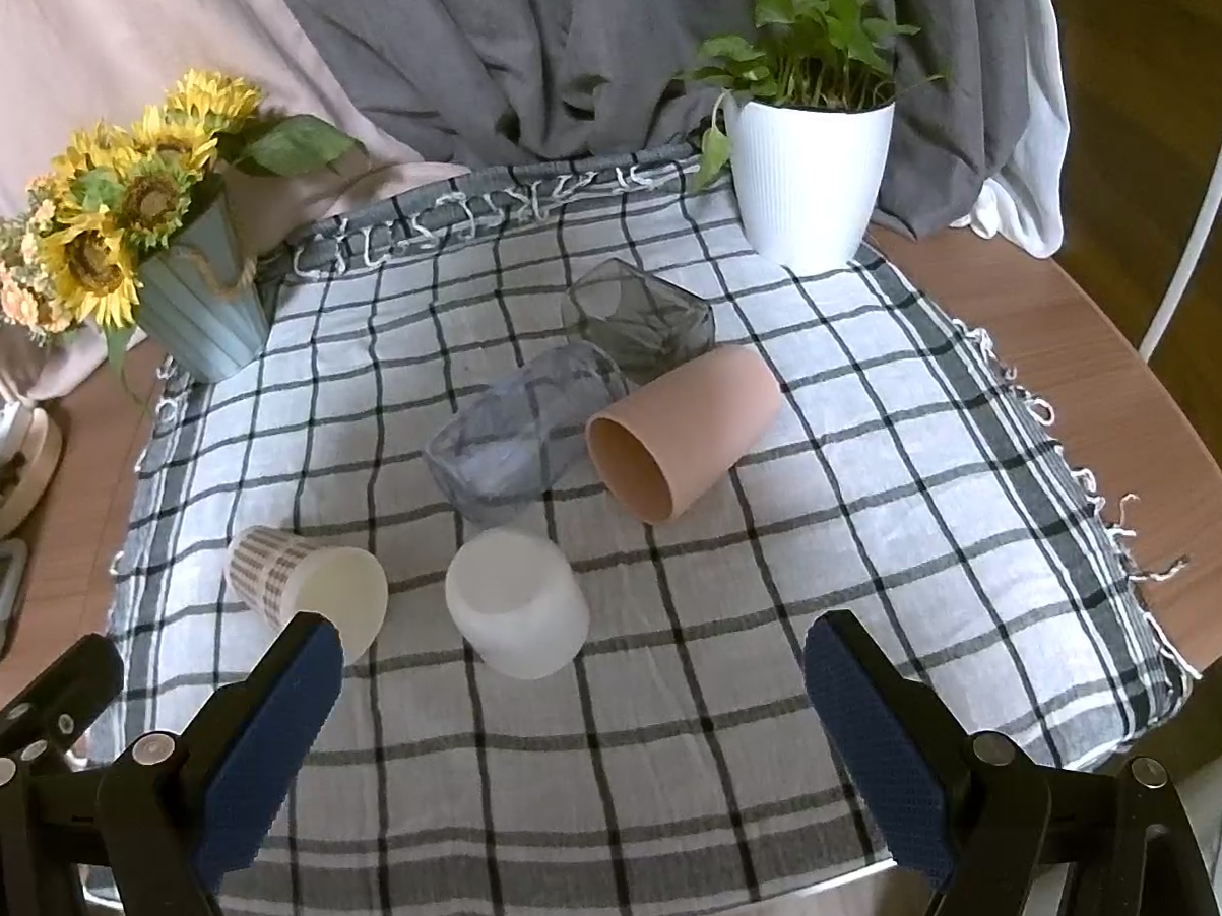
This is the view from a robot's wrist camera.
Query: How far does the pink cup at x=666, y=441 extend at its longest? Measure in metres.
Result: about 0.121 meters
Query: Check whether the plain white cup at x=514, y=597 measures more than 0.047 meters from side to side. Return a boolean.
Result: true
Query: Is the plain white cup at x=514, y=597 nearer to the camera than the plant at x=819, y=52, or the other way round?
Result: the plain white cup
Query: Compare the pink cup at x=666, y=441 with the checked cloth at x=666, y=780: which one is closer to the camera?
Result: the checked cloth
Query: Quick one: is the pink cup at x=666, y=441 under 0.032 meters wide? Return a boolean.
Result: false
